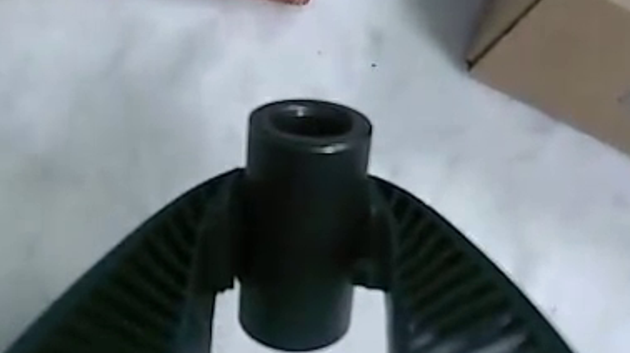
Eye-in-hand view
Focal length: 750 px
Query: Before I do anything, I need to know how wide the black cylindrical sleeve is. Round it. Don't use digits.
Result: Two centimetres.
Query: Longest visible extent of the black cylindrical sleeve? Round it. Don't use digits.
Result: Four centimetres.
